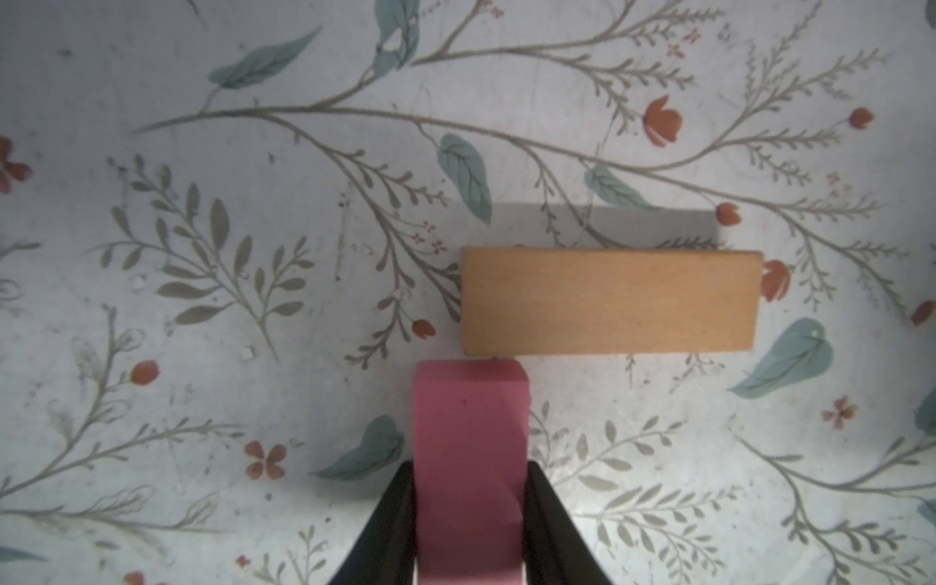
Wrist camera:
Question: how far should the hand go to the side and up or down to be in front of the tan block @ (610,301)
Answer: 0.034 meters right, 0.050 meters up

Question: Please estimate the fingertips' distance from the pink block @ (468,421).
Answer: 0.027 meters

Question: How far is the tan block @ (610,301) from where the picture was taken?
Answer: 0.080 meters

